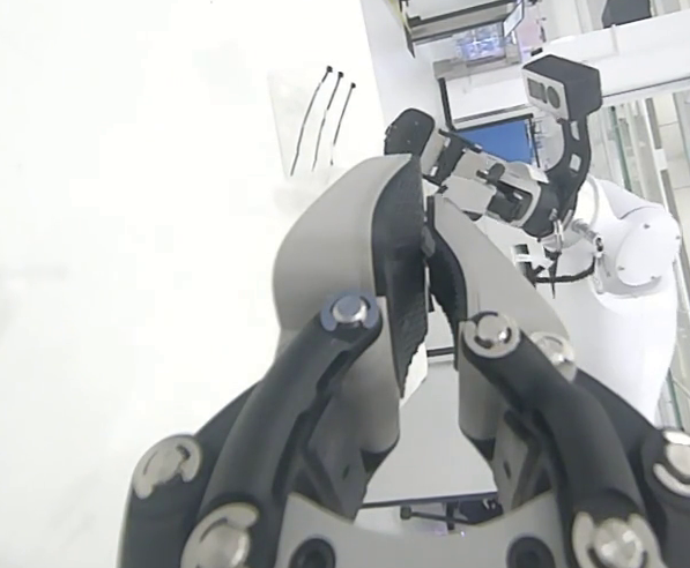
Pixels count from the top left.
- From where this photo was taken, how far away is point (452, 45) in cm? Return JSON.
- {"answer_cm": 417.7}
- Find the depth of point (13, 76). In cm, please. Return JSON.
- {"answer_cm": 21.0}
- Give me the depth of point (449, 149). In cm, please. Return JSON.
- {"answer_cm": 41.1}
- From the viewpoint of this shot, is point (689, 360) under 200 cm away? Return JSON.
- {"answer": false}
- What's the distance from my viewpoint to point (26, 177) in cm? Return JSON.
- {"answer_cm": 21.3}
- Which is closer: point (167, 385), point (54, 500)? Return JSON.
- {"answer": "point (54, 500)"}
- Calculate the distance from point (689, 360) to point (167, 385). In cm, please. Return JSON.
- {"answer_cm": 601.0}
